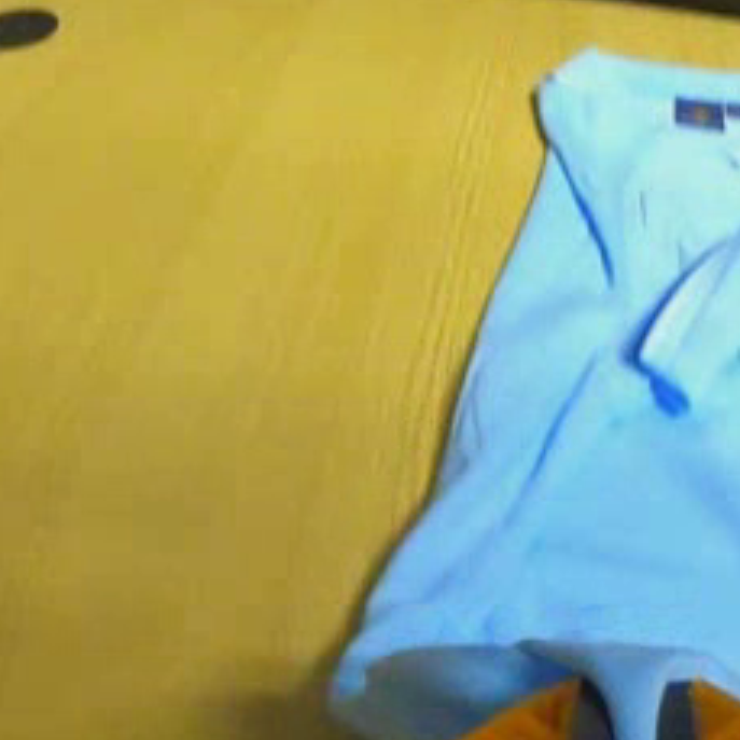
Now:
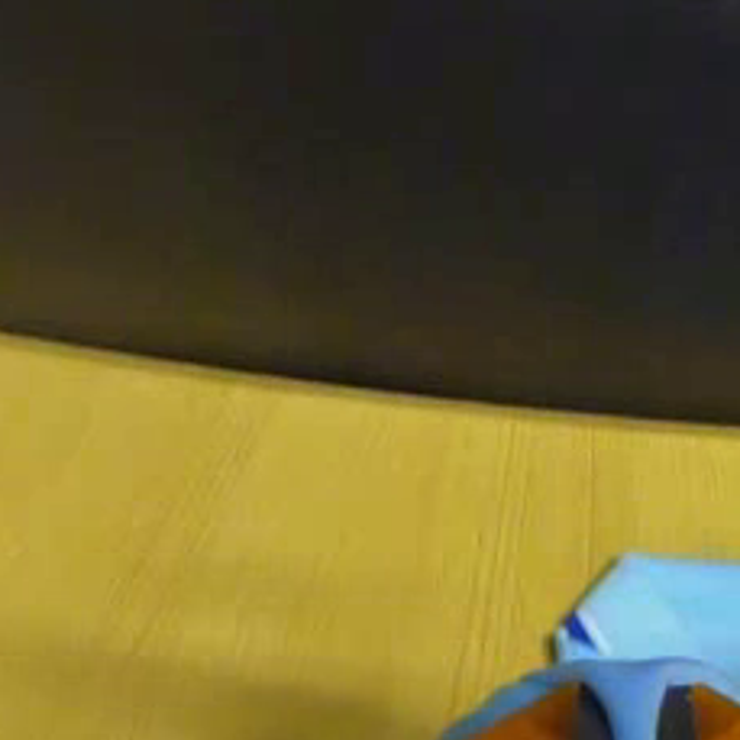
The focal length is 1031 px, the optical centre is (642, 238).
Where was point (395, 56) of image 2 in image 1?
out of view
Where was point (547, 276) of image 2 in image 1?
out of view
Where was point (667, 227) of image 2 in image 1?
out of view
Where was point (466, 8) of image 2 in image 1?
out of view
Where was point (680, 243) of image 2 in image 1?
out of view
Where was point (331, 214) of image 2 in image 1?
out of view
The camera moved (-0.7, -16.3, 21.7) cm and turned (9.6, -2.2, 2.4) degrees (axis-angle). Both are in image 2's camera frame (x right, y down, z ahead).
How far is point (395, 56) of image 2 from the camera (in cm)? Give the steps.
Same point in image 1: out of view, so can't triangulate
Depth by eye ≈ 30.0 cm
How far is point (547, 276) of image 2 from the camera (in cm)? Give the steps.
Same point in image 1: out of view, so can't triangulate
Depth by eye ≈ 37.1 cm
